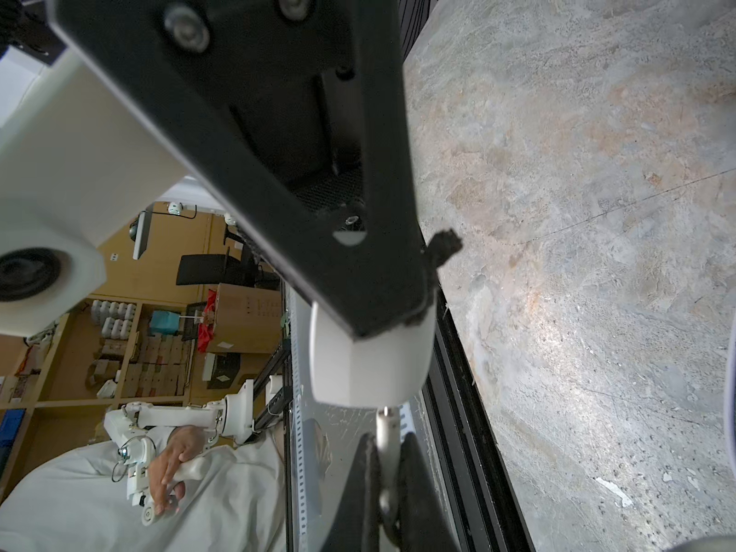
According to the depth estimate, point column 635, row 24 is 24.5 centimetres from the camera.
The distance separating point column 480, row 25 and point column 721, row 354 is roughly 42.3 centimetres.
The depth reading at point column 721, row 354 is 17.9 centimetres.
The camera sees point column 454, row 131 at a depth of 41.1 centimetres.
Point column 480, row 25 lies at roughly 40.0 centimetres from the camera.
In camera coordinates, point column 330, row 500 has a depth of 52.7 centimetres.
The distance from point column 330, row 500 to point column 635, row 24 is 67.8 centimetres.
